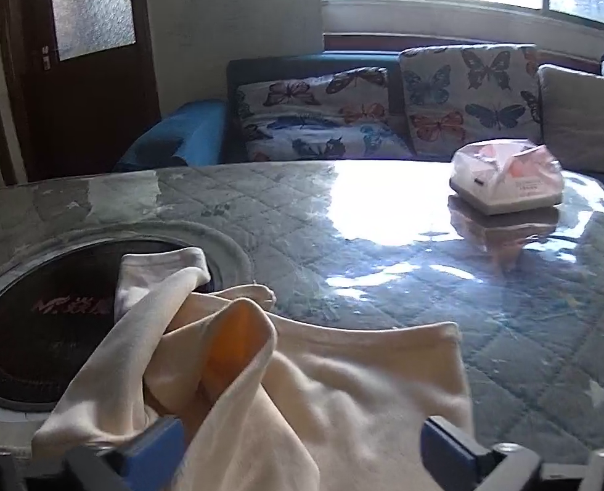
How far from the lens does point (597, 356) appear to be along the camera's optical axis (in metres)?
0.261

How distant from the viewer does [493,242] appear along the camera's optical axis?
1.342ft

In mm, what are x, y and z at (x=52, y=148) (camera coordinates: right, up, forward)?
(-1416, 596, 2300)

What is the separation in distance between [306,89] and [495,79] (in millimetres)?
787

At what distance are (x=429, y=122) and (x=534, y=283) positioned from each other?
1537mm

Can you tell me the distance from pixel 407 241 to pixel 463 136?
4.907ft

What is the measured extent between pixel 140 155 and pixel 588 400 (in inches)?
51.50

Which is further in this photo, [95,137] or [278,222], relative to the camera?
[95,137]

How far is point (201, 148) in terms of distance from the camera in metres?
1.441

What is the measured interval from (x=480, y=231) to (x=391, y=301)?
0.160 m

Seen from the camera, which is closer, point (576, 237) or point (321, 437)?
point (321, 437)

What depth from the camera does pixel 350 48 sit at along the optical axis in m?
2.093

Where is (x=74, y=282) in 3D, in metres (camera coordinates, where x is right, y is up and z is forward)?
(-0.212, -0.029, 0.388)

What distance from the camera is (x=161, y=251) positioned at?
0.422 meters

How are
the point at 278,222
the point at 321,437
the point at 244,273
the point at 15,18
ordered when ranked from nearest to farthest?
the point at 321,437
the point at 244,273
the point at 278,222
the point at 15,18

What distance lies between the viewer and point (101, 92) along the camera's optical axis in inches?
85.21

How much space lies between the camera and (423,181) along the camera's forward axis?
1.807 feet

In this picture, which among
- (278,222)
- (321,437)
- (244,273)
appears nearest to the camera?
(321,437)

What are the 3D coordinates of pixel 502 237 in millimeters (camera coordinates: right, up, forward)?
(196, 12, 417)

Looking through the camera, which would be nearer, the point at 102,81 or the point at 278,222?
the point at 278,222

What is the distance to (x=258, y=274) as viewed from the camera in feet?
1.229

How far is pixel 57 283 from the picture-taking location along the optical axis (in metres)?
0.389

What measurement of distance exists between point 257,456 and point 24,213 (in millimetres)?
541
